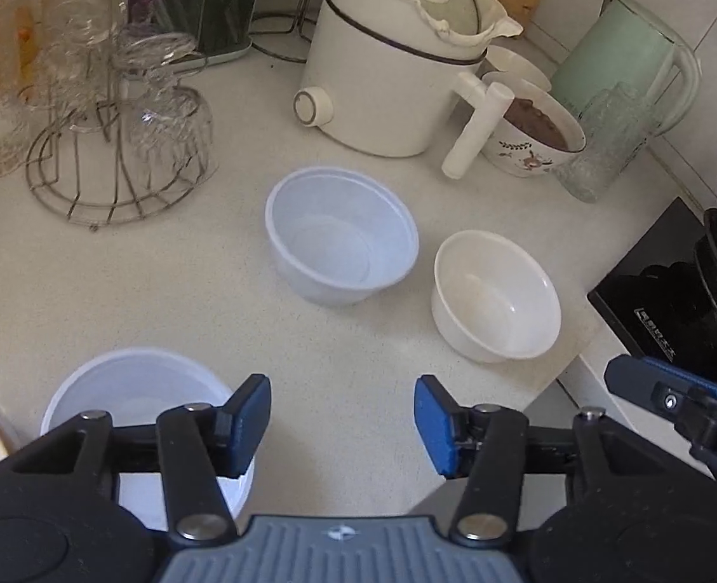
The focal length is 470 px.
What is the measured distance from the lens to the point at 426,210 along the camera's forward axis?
465 millimetres

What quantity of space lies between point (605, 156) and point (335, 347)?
43.7 centimetres

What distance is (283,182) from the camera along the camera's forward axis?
357 millimetres

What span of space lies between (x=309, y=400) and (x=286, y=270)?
0.09m

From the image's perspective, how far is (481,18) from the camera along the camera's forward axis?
17.20 inches

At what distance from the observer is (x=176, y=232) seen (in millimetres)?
358

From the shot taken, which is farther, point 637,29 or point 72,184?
point 637,29

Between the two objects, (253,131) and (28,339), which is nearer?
(28,339)

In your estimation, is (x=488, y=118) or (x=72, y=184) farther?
(x=488, y=118)

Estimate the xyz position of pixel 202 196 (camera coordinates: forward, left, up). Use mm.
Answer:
(386, 133, 80)

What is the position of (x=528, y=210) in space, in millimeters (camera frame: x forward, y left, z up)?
(526, -198, 94)

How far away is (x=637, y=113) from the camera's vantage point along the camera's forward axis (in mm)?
477

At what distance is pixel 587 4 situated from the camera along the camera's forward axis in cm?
76.7

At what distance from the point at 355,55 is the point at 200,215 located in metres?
0.20

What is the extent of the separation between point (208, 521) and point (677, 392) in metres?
0.18

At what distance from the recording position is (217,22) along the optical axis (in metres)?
0.45

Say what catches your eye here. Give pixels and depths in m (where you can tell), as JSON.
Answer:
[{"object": "wire glass rack", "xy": [122, 130]}, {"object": "clear plastic bowl", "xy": [341, 235]}, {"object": "white ceramic bowl", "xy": [495, 295], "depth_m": 0.421}]

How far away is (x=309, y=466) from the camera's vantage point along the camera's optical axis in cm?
29.4
